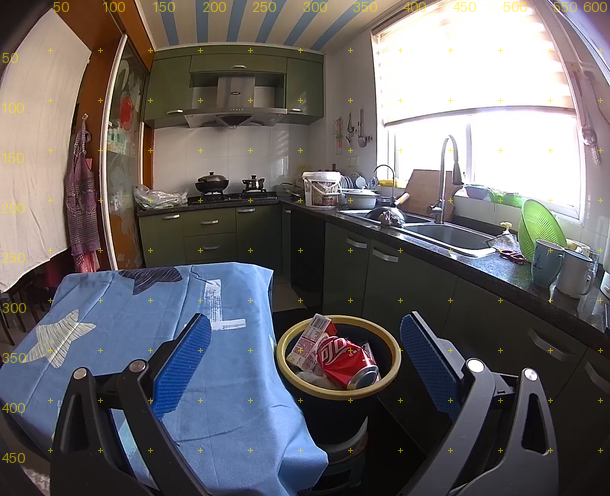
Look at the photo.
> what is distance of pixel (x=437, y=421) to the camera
Approx. 51 cm.
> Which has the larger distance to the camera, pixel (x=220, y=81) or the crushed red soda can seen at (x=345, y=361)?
Pixel (x=220, y=81).
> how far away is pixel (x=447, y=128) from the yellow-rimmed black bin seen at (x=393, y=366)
Approx. 136 cm.
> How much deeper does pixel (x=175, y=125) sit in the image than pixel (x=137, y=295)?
Approx. 142 cm.
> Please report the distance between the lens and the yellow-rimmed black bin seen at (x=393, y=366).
Approx. 35 cm.
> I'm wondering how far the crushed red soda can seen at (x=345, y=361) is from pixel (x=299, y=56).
Approx. 259 cm.
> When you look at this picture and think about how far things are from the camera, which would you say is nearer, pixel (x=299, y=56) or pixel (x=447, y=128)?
Pixel (x=447, y=128).
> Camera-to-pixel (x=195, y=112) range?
Approx. 162 cm.
